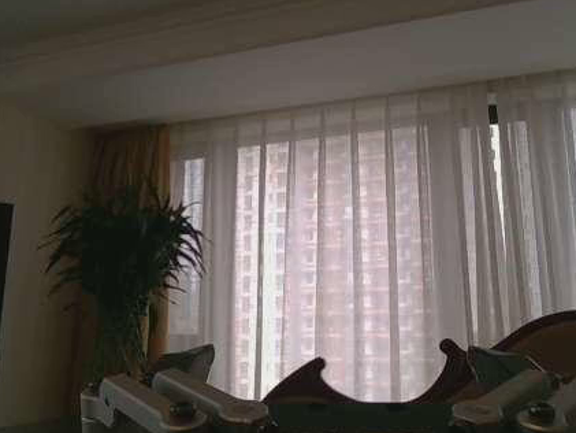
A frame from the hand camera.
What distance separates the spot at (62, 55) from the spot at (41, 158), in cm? 65 cm
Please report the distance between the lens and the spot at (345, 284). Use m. 2.87 m
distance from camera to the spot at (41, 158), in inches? 122 in
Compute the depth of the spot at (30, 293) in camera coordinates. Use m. 3.01 m
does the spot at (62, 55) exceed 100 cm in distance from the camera yep
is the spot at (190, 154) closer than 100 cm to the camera nope
